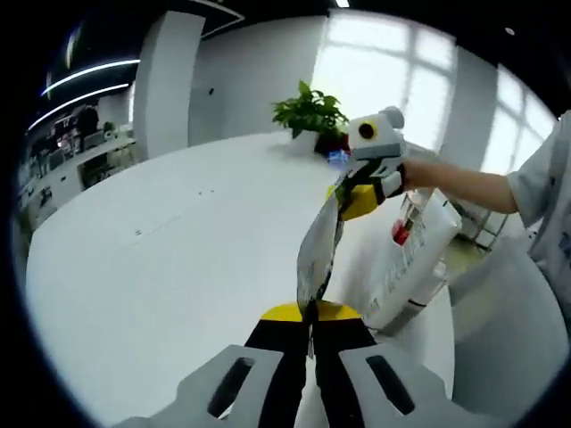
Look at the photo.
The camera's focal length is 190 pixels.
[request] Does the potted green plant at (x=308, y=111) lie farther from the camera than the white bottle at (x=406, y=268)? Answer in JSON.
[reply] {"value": true}
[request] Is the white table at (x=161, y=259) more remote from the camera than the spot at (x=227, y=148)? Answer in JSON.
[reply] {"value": false}
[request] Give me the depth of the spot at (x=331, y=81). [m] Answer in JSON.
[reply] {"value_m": 1.759}
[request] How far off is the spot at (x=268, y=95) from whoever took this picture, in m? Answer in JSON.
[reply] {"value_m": 2.018}
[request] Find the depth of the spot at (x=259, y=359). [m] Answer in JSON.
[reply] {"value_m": 0.054}
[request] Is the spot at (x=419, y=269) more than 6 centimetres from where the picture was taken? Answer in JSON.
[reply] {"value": true}
